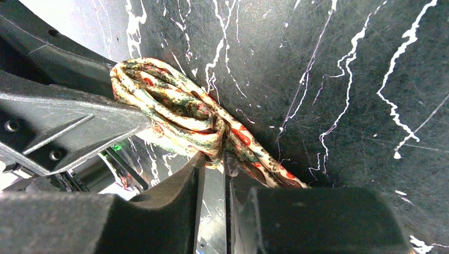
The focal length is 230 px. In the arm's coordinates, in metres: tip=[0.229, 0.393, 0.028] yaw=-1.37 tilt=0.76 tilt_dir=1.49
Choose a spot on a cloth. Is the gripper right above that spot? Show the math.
Cloth: pixel (194, 126)
Going straight down, the gripper lands at: (212, 156)
Gap right in the image ~ -0.002 m
Gap up in the image ~ 0.031 m
Image right, in the arm's axes = (cos(yaw), sin(yaw)) = (cos(-1.37), sin(-1.37)) = (0.199, -0.980)
Image up, in the arm's axes = (-sin(yaw), cos(yaw)) = (0.980, 0.199)
Move = gap right * image right + gap up * image up = -0.002 * (0.199, -0.980) + 0.031 * (0.980, 0.199) = (0.030, 0.008) m
Goal = tip + move = (0.229, 0.393) + (0.030, 0.008) = (0.259, 0.401) m
Length of the move = sqrt(0.030**2 + 0.008**2) = 0.031 m
Lined up (within 0.02 m)? 0.031 >= 0.02, so no
